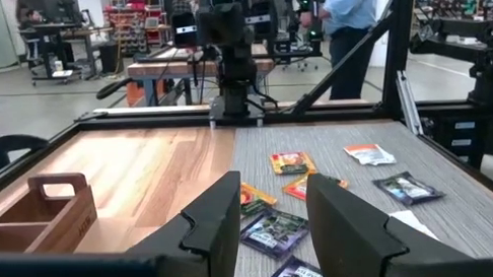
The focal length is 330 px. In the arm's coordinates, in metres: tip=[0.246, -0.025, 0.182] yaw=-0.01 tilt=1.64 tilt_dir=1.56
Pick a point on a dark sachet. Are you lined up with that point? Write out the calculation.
Dark sachet: pixel (273, 234)
Spot straight below the gripper: below the image
Gap right in the image ~ 0.010 m
Gap up in the image ~ 0.230 m
Image right, in the arm's axes = (cos(yaw), sin(yaw)) = (cos(-0.01), sin(-0.01)) = (1.000, -0.010)
Image up, in the arm's axes = (-sin(yaw), cos(yaw)) = (0.010, 1.000)
Move = gap right * image right + gap up * image up = 0.010 * (1.000, -0.010) + 0.230 * (0.010, 1.000) = (0.012, 0.230) m
New position = tip + move = (0.246, -0.025) + (0.012, 0.230) = (0.258, 0.205) m
Length of the move = sqrt(0.012**2 + 0.230**2) = 0.230 m
Lined up (within 0.02 m)? 0.230 >= 0.02, so no
